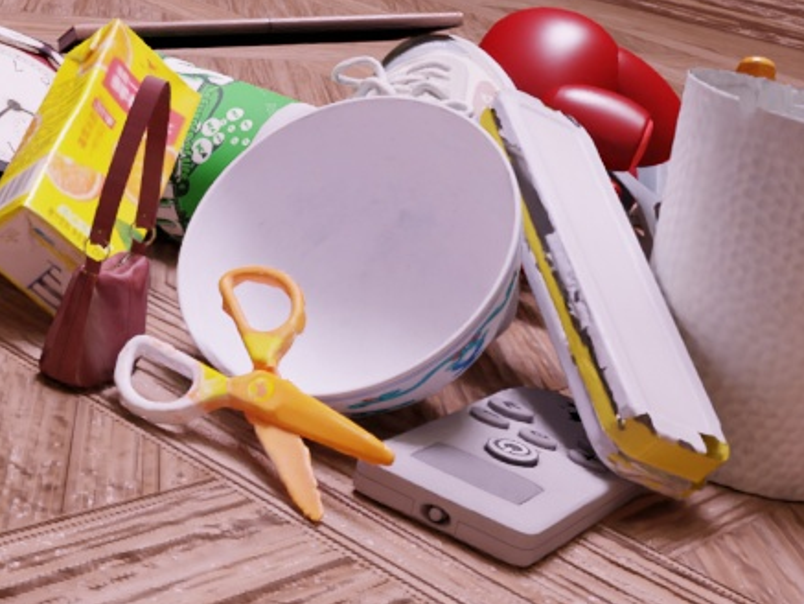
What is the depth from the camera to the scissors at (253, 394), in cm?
61.6
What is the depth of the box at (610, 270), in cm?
72.2
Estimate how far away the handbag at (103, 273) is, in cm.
65.0
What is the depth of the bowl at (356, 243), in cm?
69.9
